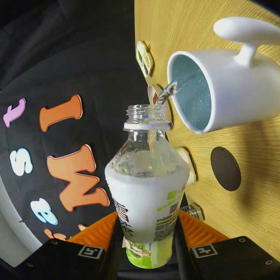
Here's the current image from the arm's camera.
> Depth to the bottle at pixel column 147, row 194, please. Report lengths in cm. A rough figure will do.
8 centimeters
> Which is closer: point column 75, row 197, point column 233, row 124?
point column 233, row 124
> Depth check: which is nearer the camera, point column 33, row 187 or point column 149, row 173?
point column 149, row 173
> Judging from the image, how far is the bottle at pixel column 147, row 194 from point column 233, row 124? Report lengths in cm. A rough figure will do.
9 centimeters
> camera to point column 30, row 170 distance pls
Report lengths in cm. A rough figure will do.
64 centimeters
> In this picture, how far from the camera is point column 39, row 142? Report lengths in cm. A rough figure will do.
65 centimeters
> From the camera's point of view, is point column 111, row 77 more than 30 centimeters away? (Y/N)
Y
